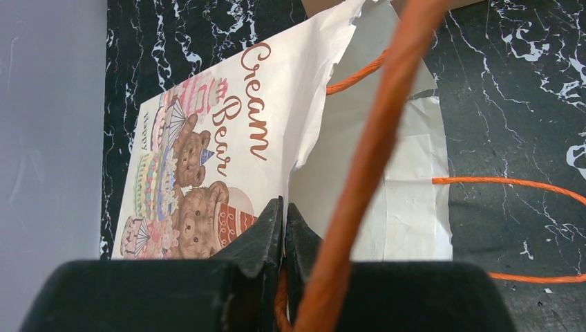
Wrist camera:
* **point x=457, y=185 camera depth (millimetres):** 294
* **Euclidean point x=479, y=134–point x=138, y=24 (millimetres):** 542
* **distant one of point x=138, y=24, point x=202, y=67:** point x=138, y=24
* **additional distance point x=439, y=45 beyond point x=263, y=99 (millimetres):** 144
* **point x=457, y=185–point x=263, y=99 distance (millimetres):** 220
